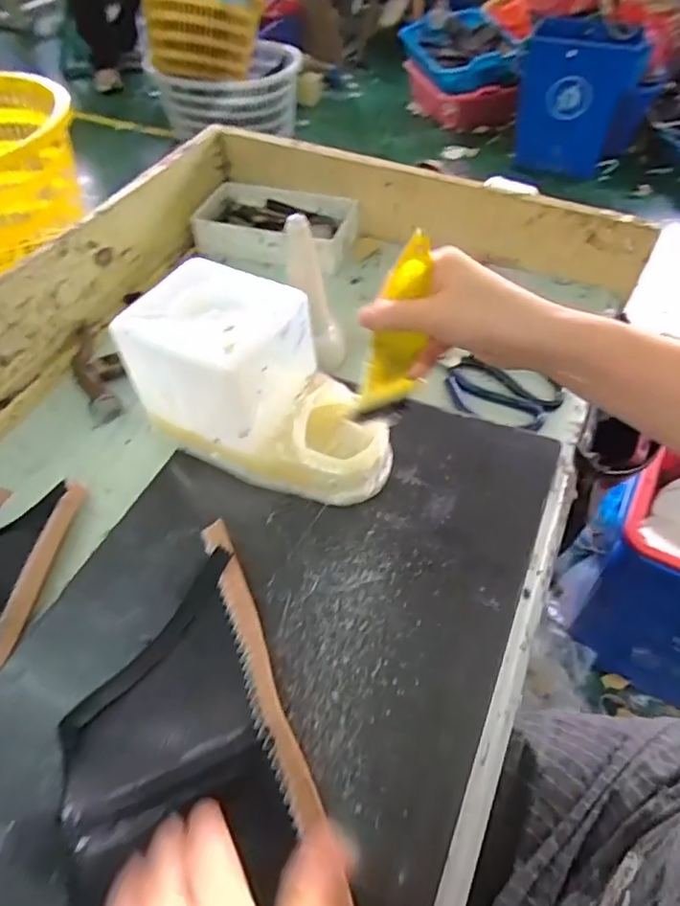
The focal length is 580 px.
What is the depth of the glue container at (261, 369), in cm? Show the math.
Edge pixels: (192, 258), (351, 505)
Actual size across the line of sight ≈ 22.9 cm
Size in pixels = √((351 − 192)² + (505 − 258)²) = 294 px
Distance = focal length × actual size / size in pixels = 580 × 22.9 / 294 = 45.2 cm
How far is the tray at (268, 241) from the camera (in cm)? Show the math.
Edge pixels: (192, 217), (355, 238)
Actual size across the line of sight ≈ 20.5 cm
Size in pixels = √((355 − 192)² + (238 − 217)²) = 164 px
Distance = focal length × actual size / size in pixels = 580 × 20.5 / 164 = 72.5 cm
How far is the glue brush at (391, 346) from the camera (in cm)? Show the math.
Edge pixels: (419, 230), (373, 419)
Actual size across the line of sight ≈ 13.2 cm
Size in pixels = √((419 − 373)² + (419 − 230)²) = 195 px
Distance = focal length × actual size / size in pixels = 580 × 13.2 / 195 = 39.3 cm
